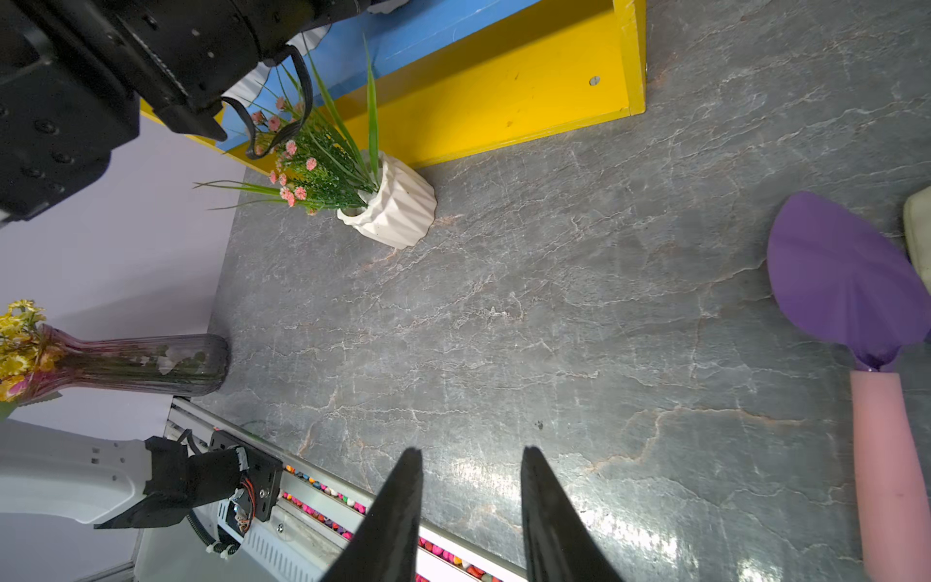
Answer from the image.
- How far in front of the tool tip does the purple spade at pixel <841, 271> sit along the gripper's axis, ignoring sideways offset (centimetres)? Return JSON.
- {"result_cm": 11.4}
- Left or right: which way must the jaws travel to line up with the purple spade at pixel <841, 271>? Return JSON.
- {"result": "right"}
